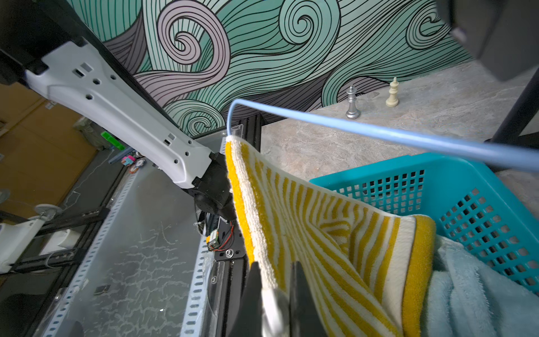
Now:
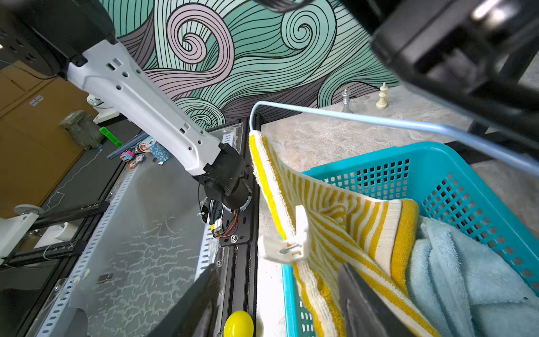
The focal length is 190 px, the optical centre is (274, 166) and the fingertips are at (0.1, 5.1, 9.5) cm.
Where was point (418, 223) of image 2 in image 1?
[435, 248]
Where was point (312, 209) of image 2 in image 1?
[310, 222]
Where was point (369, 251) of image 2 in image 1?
[375, 287]
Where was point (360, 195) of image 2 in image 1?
[367, 205]
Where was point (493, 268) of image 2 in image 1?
[533, 317]
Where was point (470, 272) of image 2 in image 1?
[504, 322]
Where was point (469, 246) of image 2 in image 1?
[503, 288]
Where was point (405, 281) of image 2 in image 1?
[420, 332]
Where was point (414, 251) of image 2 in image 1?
[431, 289]
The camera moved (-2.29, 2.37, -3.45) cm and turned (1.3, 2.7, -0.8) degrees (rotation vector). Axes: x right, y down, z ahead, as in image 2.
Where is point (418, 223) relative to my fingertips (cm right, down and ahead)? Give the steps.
Match in image 1: (435, 248)
Lens distortion: small
Corrected for the turn = (435, 248) rotated by (-1.3, -2.7, 0.8) degrees = (421, 252)
Parallax in y = 252 - 223 = 29 px
Pixels from centre = 252 - 166 = 86 px
Depth = (focal length * move down - pixels from centre * move ahead) / parallax = (190 * 2.37 - 86 * (-3.45)) / 29 = (450.3 - (-296.7)) / 29 = 747 / 29 = 25.8 cm
Right of the camera ≈ 19.7 cm
Down from the camera ≈ 7.3 cm
From the fingertips = (right, down, depth) - fingertips = (19.7, 7.3, 25.8) - (0.1, 5.1, 9.5) = (19.6, 2.2, 16.3) cm
Would closing now pinch that exact spot? no
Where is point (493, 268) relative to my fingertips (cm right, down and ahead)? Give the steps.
Match in image 1: (533, 317)
Lens distortion: small, but non-square pixels can throw off triangulation
Depth ≈ 19.5 cm
Right of the camera ≈ 22.6 cm
Down from the camera ≈ 9.8 cm
From the fingertips = (right, down, depth) - fingertips = (22.6, 9.8, 19.5) - (0.1, 5.1, 9.5) = (22.5, 4.7, 10.0) cm
Would closing now pinch that exact spot? no
